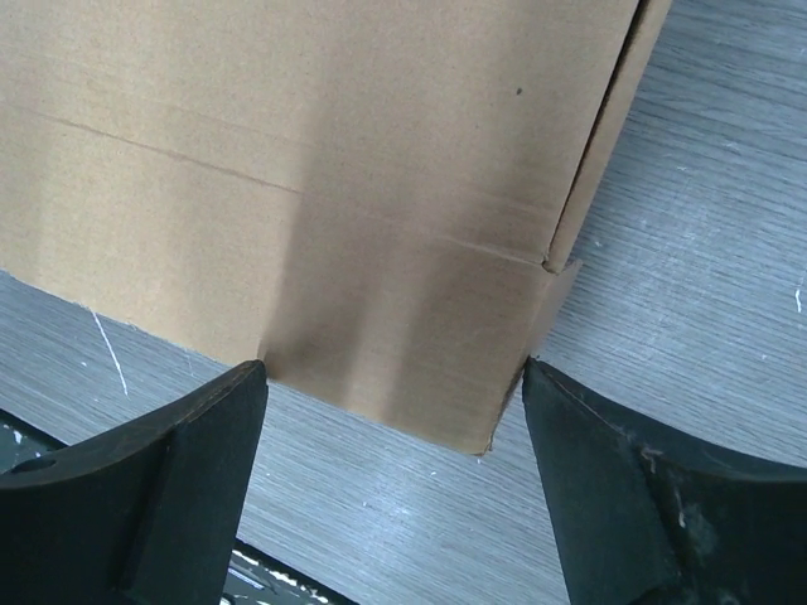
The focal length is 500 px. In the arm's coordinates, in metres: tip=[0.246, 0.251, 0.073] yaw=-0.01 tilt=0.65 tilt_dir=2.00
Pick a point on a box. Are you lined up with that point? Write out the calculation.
Box: at (337, 192)
Where the gripper would land if lowered straight down: (389, 367)
Error right in the image ≈ -0.013 m
Error up in the image ≈ 0.052 m
Image right, in the arm's axes = (cos(yaw), sin(yaw)) = (cos(-0.01), sin(-0.01)) = (1.000, -0.010)
Image up, in the arm's axes = (-sin(yaw), cos(yaw)) = (0.010, 1.000)
Move = error right × image right + error up × image up = -0.013 × (1.000, -0.010) + 0.052 × (0.010, 1.000) = (-0.012, 0.052) m
Target = tip + move = (0.246, 0.251) + (-0.012, 0.052) = (0.234, 0.303) m
Distance to move = √((-0.012)² + 0.052²) = 0.053 m
Lined up (within 0.02 m)? 0.053 ≥ 0.02, so no
